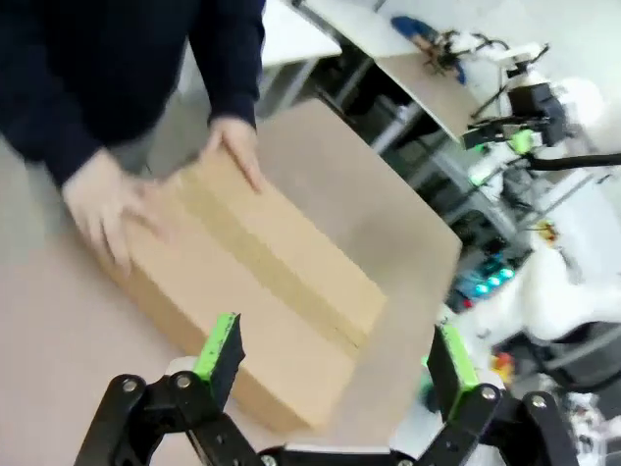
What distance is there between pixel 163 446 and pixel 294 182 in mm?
549

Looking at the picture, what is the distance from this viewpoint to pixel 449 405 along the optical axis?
0.332 feet

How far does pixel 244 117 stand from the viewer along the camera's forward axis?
0.542 metres

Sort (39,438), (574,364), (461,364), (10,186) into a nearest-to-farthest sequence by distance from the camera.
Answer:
(461,364) → (39,438) → (574,364) → (10,186)

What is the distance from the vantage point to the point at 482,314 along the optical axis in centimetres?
76.1

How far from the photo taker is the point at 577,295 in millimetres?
577

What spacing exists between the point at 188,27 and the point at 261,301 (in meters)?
0.448

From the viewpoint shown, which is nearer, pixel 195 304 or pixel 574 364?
pixel 195 304

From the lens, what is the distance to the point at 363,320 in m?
0.488

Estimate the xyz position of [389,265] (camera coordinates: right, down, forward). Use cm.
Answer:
(17.0, 6.9, 74.8)

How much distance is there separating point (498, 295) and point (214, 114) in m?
0.713

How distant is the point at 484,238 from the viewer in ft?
5.898

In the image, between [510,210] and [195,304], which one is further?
[510,210]

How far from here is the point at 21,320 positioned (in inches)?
13.49

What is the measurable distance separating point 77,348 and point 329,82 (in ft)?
9.086

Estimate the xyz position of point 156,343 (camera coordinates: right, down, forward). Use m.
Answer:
(-0.206, 0.147, 0.431)

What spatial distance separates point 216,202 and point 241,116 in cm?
15.8

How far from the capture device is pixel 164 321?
419 mm

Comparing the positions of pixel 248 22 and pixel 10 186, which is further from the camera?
pixel 10 186

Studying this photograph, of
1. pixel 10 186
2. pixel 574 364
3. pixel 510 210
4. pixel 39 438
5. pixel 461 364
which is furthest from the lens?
pixel 510 210

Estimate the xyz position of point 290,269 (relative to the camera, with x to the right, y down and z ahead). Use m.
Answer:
(-0.026, 0.049, 0.478)

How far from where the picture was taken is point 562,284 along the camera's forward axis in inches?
23.77
